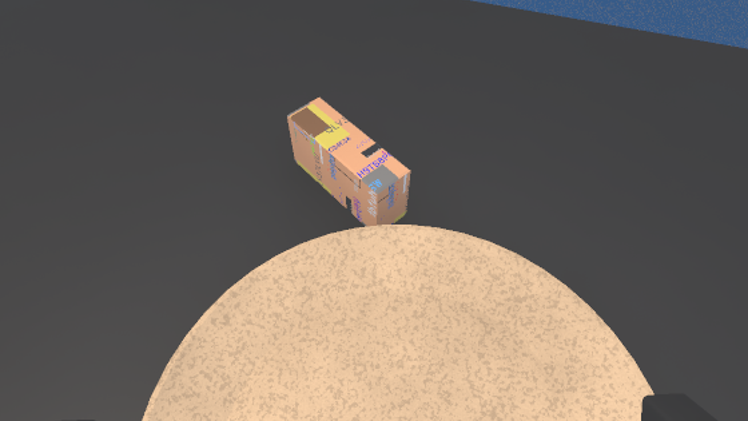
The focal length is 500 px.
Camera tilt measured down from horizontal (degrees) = 54
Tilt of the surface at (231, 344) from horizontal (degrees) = 34
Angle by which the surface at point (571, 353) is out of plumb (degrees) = 57
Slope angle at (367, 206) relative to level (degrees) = 90
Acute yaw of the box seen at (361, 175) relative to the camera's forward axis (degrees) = 43
